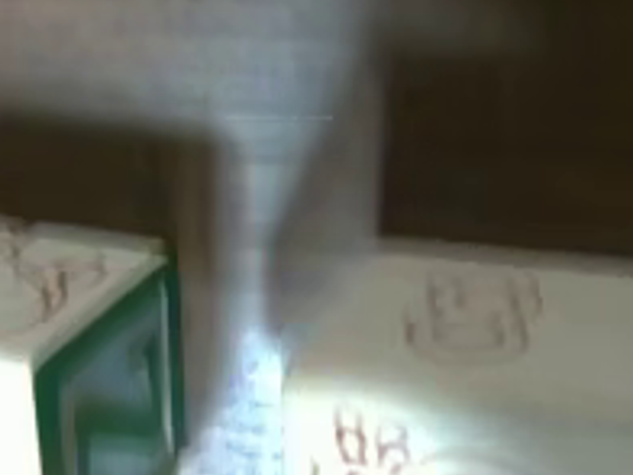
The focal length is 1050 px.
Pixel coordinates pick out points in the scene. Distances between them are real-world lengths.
### Can you measure pixel 8,50 to pixel 153,237?
2.6cm

### Can you measure pixel 599,247 to pixel 295,105?
A: 1.1cm
B: 2.3cm
C: 1.6cm
D: 3.5cm
D

### Can you measure pixel 104,395 to pixel 463,192?
A: 4.2cm
B: 6.9cm
A

### does pixel 295,105 exceed 20cm in distance from the camera
A: Yes
B: No
B

### How far is pixel 8,50 from me, looking through this camera?
A: 11.9cm
B: 17.2cm
C: 24.7cm
A

### How far from the camera would you say pixel 599,247 is?
A: 10.5cm
B: 33.8cm
C: 15.5cm
D: 22.9cm
A

### More than 7cm between the camera and pixel 385,50?
A: Yes
B: No
A

### For this image, determine the depth of pixel 104,395.
A: 6.5cm
B: 29.7cm
C: 17.9cm
D: 10.8cm
D

